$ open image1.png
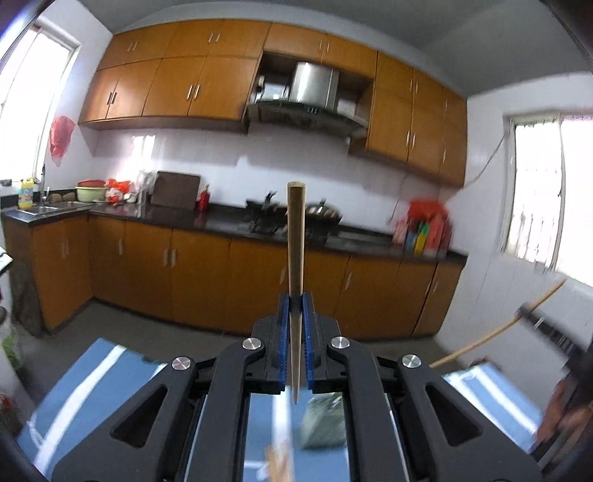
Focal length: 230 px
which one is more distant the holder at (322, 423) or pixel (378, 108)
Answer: pixel (378, 108)
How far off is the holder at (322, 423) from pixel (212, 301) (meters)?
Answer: 1.29 m
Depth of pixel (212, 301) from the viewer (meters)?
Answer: 1.39 m
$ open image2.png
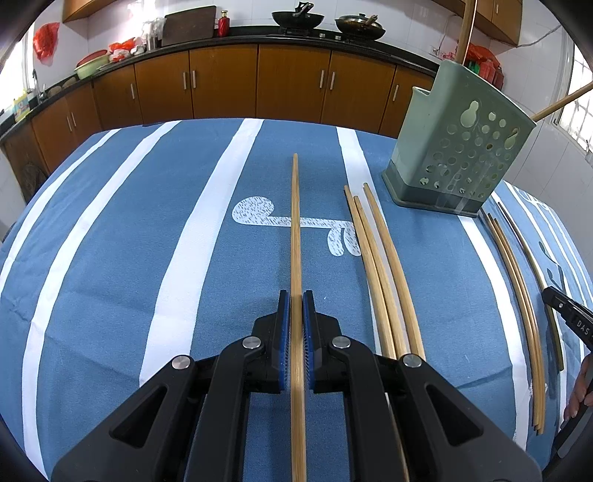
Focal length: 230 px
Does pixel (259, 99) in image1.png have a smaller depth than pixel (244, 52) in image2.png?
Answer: no
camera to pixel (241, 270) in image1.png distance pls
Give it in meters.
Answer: 1.37 m
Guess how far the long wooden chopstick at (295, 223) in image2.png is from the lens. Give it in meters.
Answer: 0.17 m
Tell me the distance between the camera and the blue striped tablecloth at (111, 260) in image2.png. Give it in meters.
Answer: 0.13 m
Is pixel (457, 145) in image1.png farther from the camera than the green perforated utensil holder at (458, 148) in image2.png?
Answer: yes
